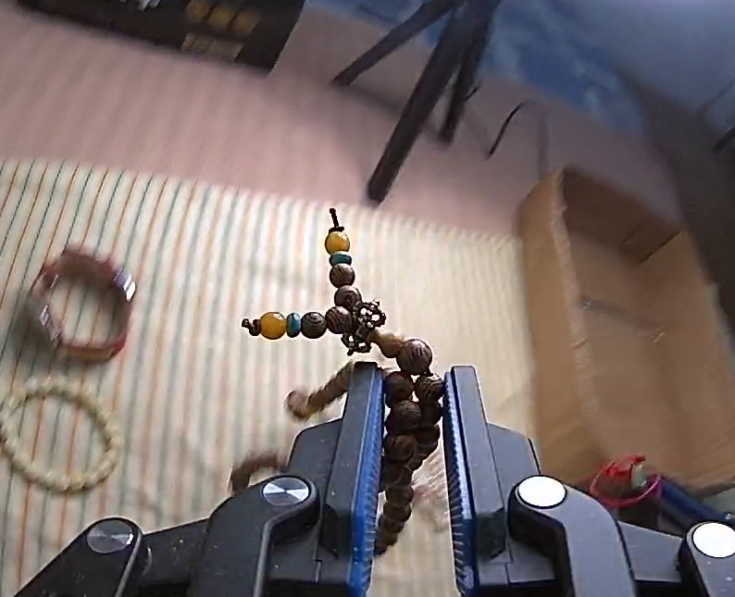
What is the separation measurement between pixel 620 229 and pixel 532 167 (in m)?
0.109

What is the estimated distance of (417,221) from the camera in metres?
0.431

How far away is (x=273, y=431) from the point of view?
295 millimetres

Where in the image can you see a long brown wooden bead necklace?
(407, 393)

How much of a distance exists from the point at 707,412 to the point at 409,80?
16.12 inches

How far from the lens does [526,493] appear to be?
0.079 metres

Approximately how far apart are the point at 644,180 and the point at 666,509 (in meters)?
0.538

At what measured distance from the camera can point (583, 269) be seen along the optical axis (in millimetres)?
473

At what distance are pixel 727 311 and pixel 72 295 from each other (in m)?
1.439

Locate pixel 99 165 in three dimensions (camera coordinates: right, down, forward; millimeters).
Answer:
(-173, -81, 329)

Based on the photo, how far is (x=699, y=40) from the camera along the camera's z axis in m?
1.646

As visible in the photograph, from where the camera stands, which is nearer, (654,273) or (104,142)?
(104,142)

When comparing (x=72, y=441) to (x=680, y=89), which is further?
(x=680, y=89)

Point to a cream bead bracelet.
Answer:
(61, 436)

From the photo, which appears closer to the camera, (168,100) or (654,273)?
(168,100)

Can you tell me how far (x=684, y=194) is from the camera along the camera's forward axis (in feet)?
4.812

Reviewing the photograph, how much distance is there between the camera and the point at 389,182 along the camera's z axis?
422mm

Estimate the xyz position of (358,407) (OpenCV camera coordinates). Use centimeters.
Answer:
(-0.2, 2.0, 10.5)

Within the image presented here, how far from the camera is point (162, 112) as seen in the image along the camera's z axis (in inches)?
14.65
